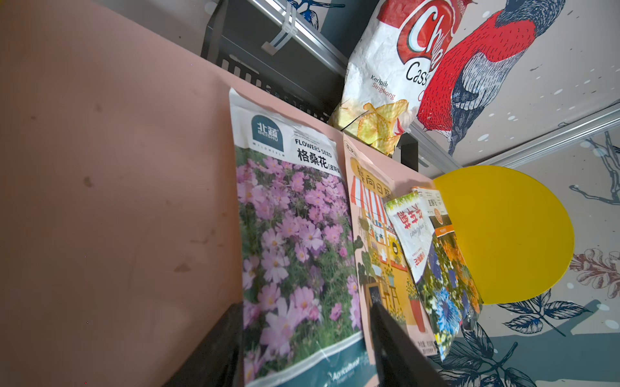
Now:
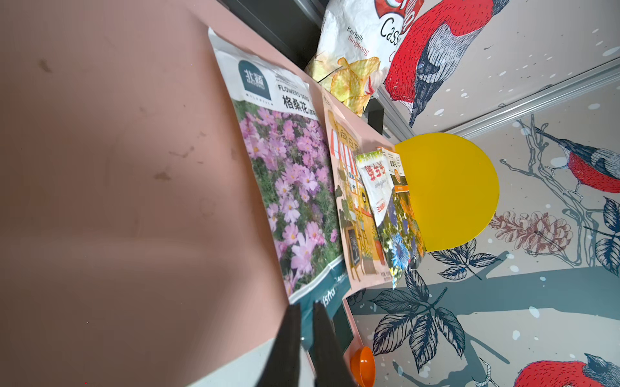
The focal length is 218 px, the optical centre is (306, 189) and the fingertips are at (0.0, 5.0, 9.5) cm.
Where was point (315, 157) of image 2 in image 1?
[326, 213]
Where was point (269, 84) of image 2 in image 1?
[284, 138]
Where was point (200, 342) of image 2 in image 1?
out of view
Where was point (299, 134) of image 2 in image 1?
[310, 187]
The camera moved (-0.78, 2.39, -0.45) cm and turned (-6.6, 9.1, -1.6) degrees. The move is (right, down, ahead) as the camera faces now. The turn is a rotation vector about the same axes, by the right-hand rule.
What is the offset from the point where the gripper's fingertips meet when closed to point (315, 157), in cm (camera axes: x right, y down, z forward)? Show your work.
Same point in image 1: (326, 213)
Lens distortion: small, but non-square pixels can throw off triangulation
Depth by eye ≈ 17.0 cm
Right of the camera ≈ 0.7 cm
Down from the camera ≈ -2.3 cm
From the fingertips = (right, down, depth) − fingertips = (0.7, -2.3, 17.0) − (0.0, 5.0, 9.5) = (0.7, -7.3, 7.5) cm
Between the fingers? no
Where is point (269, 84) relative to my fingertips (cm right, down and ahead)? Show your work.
Same point in image 1: (284, 138)
Lens distortion: small, but non-square pixels can throw off triangulation
Depth by eye ≈ 15.0 cm
Right of the camera ≈ -2.5 cm
Down from the camera ≈ -6.7 cm
From the fingertips = (right, down, depth) − fingertips = (-2.5, -6.7, 15.0) − (0.0, 5.0, 9.5) = (-2.5, -11.7, 5.5) cm
Between the fingers? no
